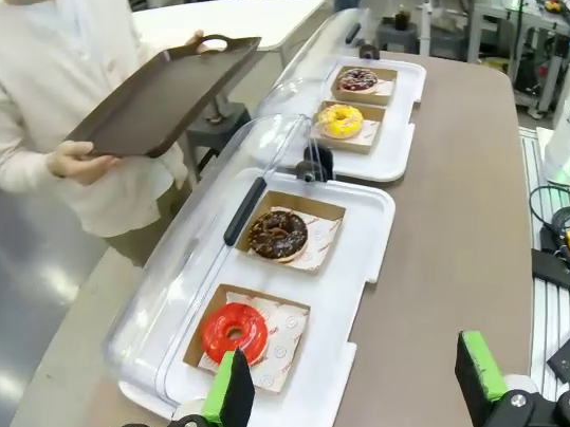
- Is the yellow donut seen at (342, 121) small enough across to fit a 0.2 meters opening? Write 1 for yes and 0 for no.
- 1
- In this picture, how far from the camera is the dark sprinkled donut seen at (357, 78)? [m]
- approx. 0.853 meters
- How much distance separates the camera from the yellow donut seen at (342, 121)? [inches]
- approx. 29.9 inches
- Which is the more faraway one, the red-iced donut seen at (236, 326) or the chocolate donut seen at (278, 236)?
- the chocolate donut
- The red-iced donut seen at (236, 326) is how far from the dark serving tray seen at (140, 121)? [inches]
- approx. 14.5 inches
